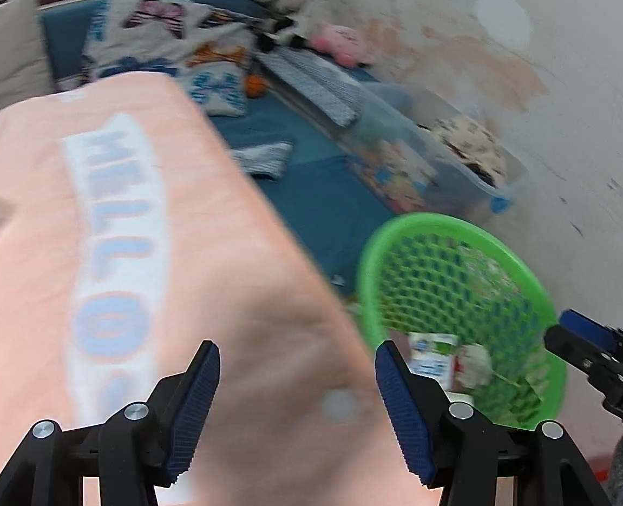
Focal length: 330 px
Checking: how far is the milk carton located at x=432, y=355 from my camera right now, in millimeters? 404 mm, roughly.
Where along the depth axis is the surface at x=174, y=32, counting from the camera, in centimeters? It's roughly 83.7 cm from the lens.
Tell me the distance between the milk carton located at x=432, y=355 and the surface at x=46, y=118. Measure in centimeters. Close to 59.8 cm.
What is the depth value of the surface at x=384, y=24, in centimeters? That's 93.5 cm.
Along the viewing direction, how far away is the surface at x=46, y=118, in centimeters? The camera is 30.4 cm from the surface at x=46, y=118.
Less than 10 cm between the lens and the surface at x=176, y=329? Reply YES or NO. NO
